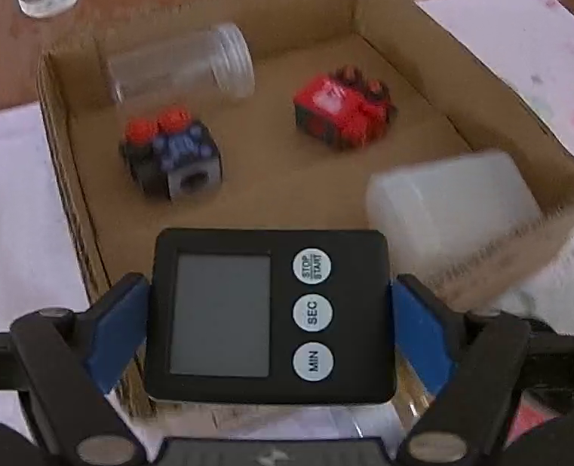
- the cardboard box at (498, 113) camera range (meters): 0.31
- depth margin the surface at (419, 210) over the surface at (348, 378) (meters): 0.14
- Euclidean distance the cardboard box at (498, 113) to the digital timer at (269, 317) (meters): 0.24
- the digital timer at (269, 317) range from camera (meters): 0.14
- Euclidean distance the surface at (74, 206) to the surface at (348, 378) (meters): 0.17
- real distance the surface at (366, 53) to the surface at (497, 149) (meters): 0.14
